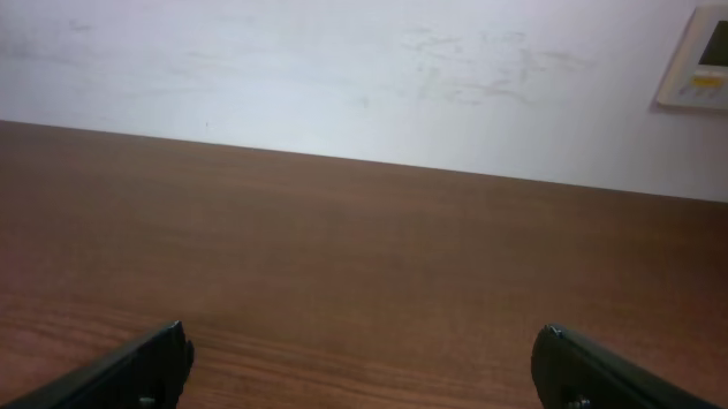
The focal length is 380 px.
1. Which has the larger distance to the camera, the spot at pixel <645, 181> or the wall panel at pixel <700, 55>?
The spot at pixel <645, 181>.
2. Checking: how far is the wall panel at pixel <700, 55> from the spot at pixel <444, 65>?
Approx. 337 millimeters.
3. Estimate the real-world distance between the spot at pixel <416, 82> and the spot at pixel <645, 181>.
Approx. 401 millimeters.
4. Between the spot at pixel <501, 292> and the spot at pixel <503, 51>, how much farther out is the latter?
Approx. 158 millimeters.
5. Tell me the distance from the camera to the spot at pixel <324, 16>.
Approx. 534 millimeters.
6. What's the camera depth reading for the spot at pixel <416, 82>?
Approx. 564 millimeters.
